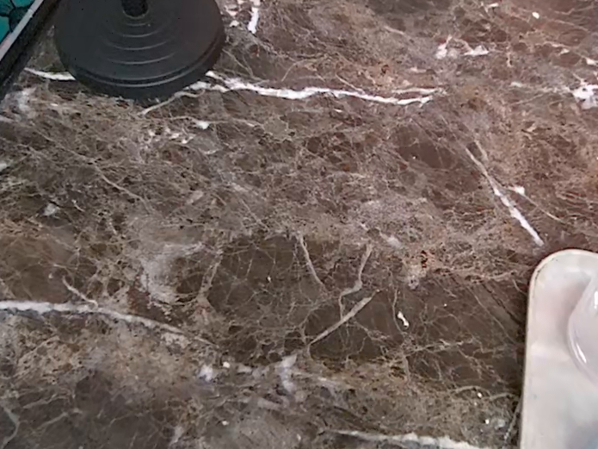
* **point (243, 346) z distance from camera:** 34 cm
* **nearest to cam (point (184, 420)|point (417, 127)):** Point (184, 420)
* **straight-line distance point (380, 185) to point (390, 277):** 6 cm
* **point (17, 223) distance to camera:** 37 cm
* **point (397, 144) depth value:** 40 cm
